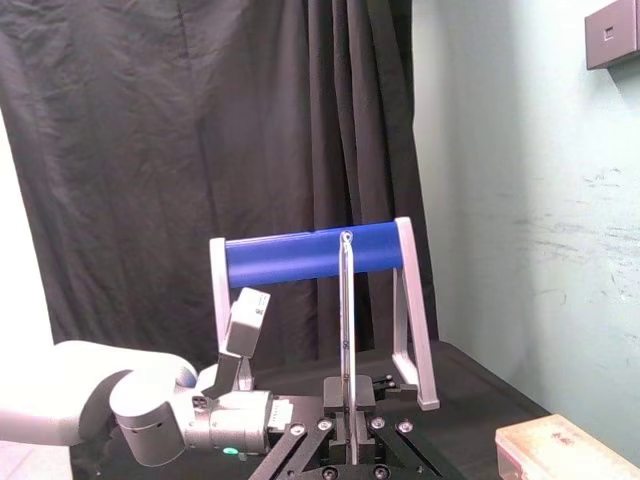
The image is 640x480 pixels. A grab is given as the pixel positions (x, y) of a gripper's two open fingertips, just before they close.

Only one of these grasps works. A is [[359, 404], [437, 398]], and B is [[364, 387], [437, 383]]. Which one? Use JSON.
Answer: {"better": "A", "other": "misses"}

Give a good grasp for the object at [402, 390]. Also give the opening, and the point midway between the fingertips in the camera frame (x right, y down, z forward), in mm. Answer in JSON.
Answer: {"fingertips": [[372, 404], [426, 407]], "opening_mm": 58, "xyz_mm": [80, 170, 419]}

